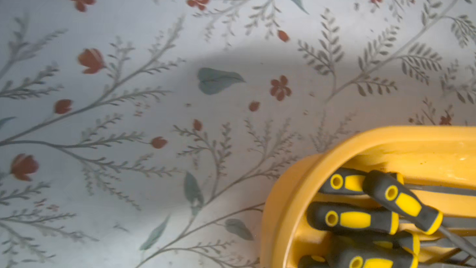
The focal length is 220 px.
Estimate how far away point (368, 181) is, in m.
0.129
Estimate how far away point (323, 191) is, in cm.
12.8
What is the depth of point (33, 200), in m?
0.135
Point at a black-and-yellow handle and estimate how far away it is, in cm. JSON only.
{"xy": [341, 218], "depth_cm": 13.0}
